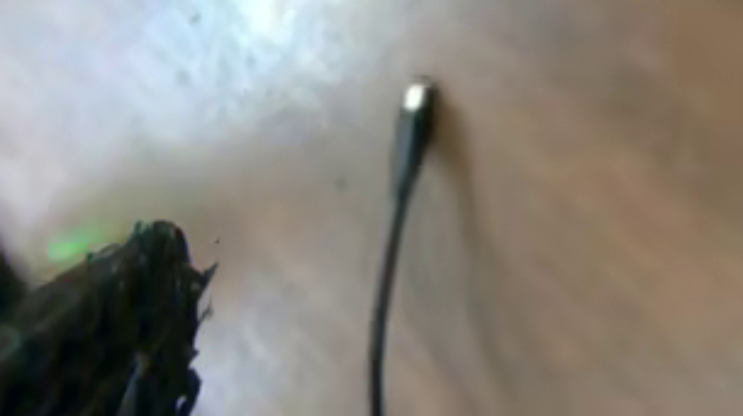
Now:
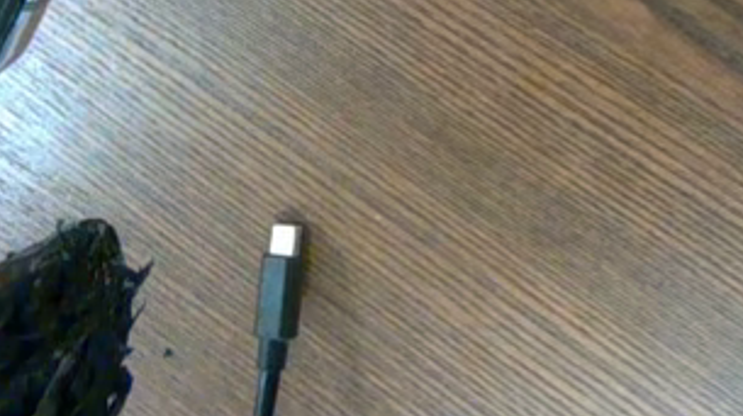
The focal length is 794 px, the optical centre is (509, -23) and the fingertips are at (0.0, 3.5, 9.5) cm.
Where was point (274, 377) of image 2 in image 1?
[401, 208]
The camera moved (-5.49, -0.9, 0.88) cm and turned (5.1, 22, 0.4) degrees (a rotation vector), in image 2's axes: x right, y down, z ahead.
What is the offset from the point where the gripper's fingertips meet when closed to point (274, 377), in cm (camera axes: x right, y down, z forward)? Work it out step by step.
In image 1: (401, 208)
Lens distortion: small
Corrected for the turn = (401, 208) rotated by (-5.1, -22, -0.4) degrees = (47, 330)
Parallax in x = 47 - 274 = -227 px
Pixels from centre = 47 - 509 = -462 px
Depth = (focal length * move right - pixels from centre * move ahead) / parallax = (794 * (-5.49) - (-462) * 0.88) / (-227) = (-4359.06 - (-406.56)) / (-227) = -3952.5 / (-227) = 17.4 cm
Right of the camera = (x - centre x) * depth / focal length = (274 - 509) * 17.4 / 794 = -5.1 cm
Down from the camera = (y - centre y) * depth / focal length = (377 - (-23)) * 17.4 / 794 = 8.8 cm
Offset = (right, down, depth) - fingertips = (-5.1, 8.8, 17.4) - (0.0, 3.5, 9.5) = (-5.1, 5.3, 7.9) cm
Is that point where the fingertips would close? no
